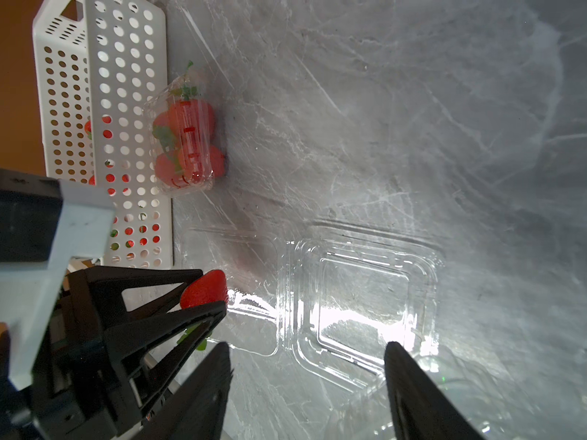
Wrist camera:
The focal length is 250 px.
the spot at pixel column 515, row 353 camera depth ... 5 inches
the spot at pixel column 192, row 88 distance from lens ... 9 inches
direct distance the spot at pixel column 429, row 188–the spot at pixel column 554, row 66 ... 3 inches
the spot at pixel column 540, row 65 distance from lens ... 4 inches
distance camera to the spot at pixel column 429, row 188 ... 6 inches
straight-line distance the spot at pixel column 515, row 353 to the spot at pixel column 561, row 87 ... 5 inches
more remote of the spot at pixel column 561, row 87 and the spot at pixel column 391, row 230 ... The spot at pixel column 391, row 230
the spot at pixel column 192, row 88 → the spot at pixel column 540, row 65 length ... 10 inches
